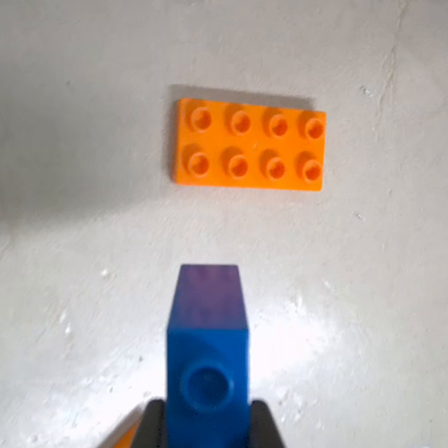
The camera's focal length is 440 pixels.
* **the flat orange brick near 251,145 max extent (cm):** 6.3
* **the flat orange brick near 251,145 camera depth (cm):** 17.7
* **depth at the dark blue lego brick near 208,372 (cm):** 8.8
